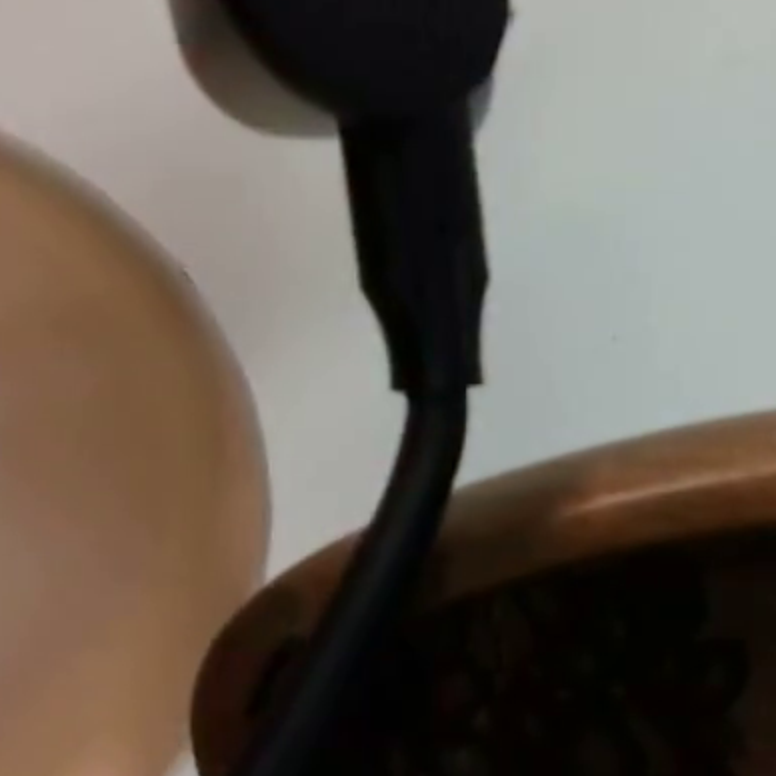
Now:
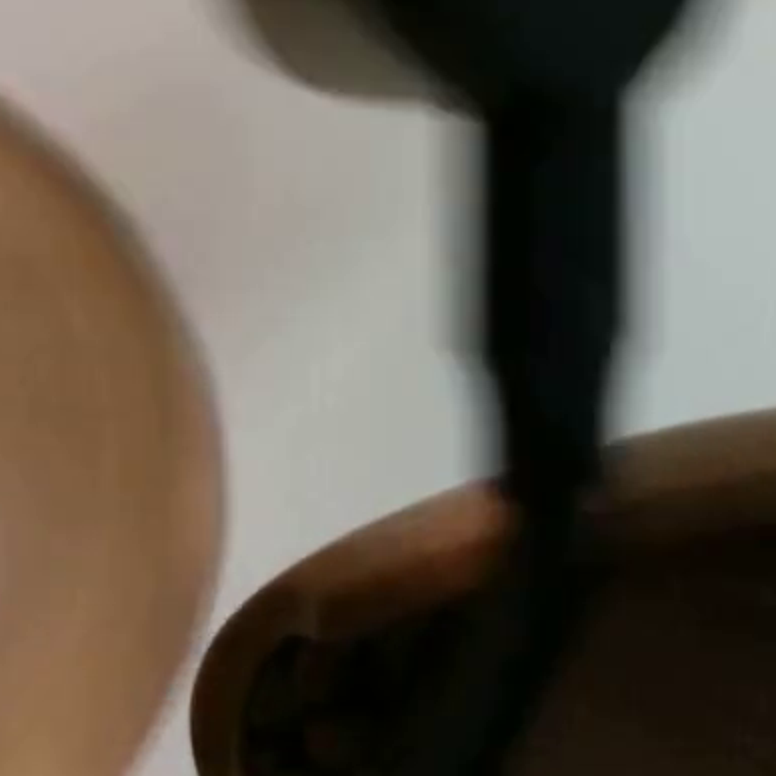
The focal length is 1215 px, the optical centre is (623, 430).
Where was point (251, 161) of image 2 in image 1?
[260, 235]
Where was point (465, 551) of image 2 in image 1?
moved
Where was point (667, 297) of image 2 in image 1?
[646, 349]
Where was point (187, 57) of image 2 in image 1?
[203, 147]
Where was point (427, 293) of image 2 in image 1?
hidden
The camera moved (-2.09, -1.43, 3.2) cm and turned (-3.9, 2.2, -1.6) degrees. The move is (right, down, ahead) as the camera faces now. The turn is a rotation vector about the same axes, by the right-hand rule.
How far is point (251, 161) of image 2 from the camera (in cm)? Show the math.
Same point in image 1: (260, 235)
Lens distortion: small
Without the rotation = (260, 235) rotated by (3.9, -2.2, 1.6) degrees = (210, 135)
Shift in x = 210 - 251 = -41 px
Pixels from centre = 210 - 623 = -413 px
Depth = (focal length * move right - pixels from centre * move ahead) / shift = (1215 * (-2.09) - (-413) * 3.2) / (-41) = (-2539.35 - (-1321.6)) / (-41) = -1217.75 / (-41) = 29.7 cm
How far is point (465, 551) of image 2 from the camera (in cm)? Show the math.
Same point in image 1: it moved, so can't triangulate
Depth by eye ~ 11.9 cm
